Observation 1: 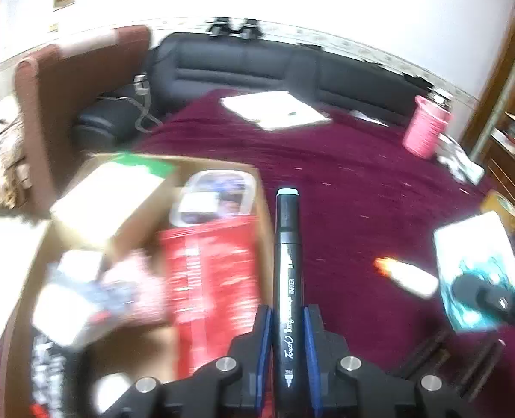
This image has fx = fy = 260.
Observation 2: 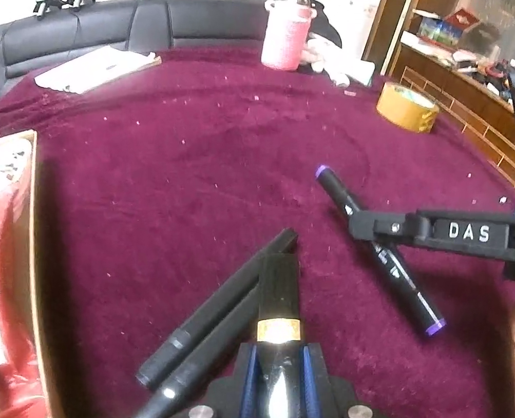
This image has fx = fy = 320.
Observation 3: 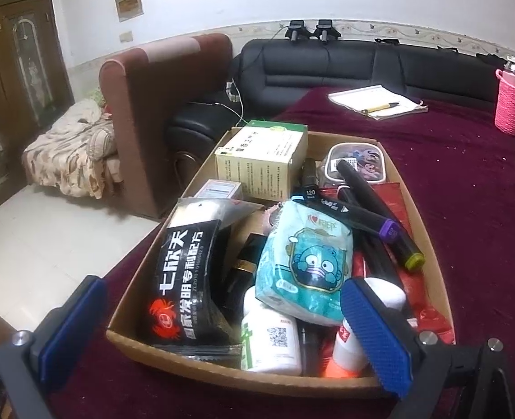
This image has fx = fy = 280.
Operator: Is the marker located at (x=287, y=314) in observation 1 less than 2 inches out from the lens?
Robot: nope
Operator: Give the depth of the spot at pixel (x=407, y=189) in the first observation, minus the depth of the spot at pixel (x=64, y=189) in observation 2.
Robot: 6.6 inches
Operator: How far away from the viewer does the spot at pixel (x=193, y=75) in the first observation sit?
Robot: 53.0 inches
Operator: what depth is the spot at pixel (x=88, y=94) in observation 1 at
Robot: 41.8 inches
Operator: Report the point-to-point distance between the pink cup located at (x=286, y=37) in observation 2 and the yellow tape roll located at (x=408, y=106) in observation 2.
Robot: 10.5 inches
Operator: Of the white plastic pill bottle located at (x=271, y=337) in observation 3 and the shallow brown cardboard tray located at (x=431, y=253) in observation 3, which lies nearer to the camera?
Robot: the white plastic pill bottle
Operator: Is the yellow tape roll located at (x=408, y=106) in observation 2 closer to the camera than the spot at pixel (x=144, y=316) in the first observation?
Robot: nope
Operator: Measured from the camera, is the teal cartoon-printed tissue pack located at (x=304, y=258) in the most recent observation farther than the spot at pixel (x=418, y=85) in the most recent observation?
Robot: nope
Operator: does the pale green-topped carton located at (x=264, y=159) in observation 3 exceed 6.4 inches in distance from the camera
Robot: yep
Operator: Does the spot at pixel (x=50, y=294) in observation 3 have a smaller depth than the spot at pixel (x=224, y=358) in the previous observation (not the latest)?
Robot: nope
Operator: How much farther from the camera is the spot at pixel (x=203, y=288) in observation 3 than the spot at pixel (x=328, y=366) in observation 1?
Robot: 3.4 inches
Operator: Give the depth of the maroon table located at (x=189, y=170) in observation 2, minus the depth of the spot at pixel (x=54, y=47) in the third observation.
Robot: -69.0 inches
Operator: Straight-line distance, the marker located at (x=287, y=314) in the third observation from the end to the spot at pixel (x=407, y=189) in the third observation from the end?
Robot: 16.5 inches
